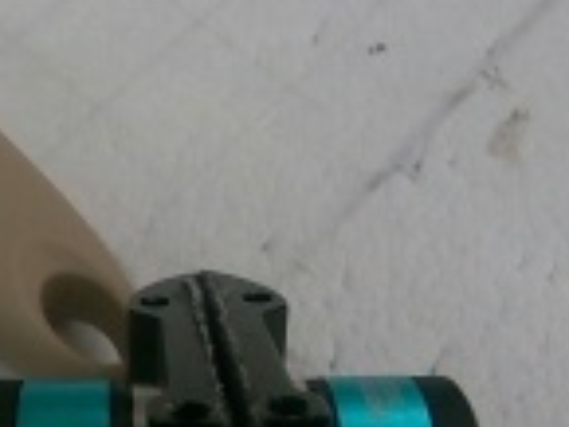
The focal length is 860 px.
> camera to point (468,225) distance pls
In this image, the depth of point (468,225) is roughly 13.5 cm.
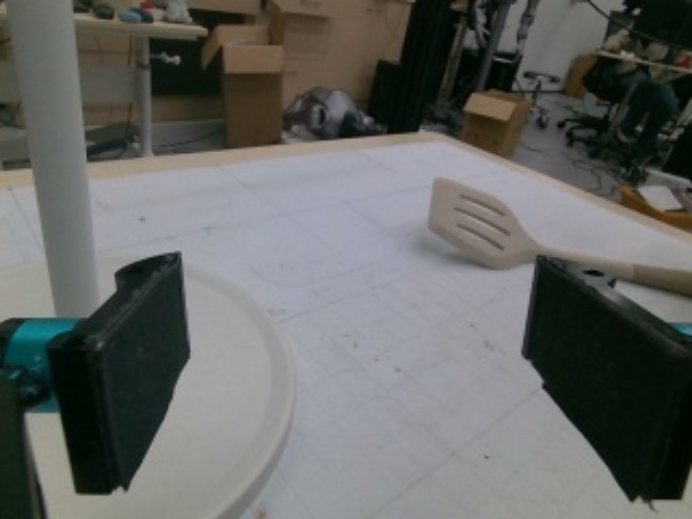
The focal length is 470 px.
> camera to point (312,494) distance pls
In this image, the depth of point (312,494) is roughly 20.3 cm.
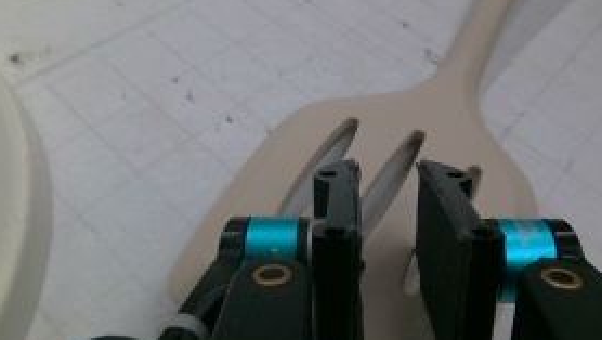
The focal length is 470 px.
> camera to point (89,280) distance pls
In this image, the depth of point (89,280) is roughly 12.3 cm.
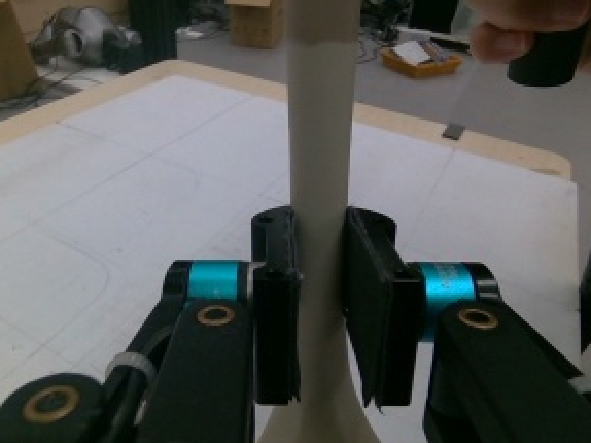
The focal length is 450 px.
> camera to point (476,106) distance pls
In this image, the depth of point (476,106) is roughly 227.9 cm.
